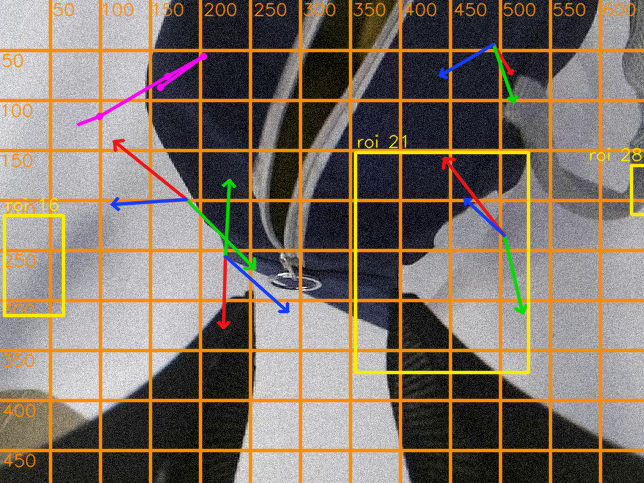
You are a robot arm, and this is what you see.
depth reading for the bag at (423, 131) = 175mm.
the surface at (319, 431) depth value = 327mm.
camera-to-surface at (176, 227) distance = 392mm.
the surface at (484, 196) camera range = 192mm.
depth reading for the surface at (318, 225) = 191mm.
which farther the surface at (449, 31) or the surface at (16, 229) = The surface at (16, 229).
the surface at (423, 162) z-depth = 178mm.
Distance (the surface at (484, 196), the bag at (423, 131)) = 39mm.
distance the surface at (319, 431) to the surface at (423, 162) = 222mm.
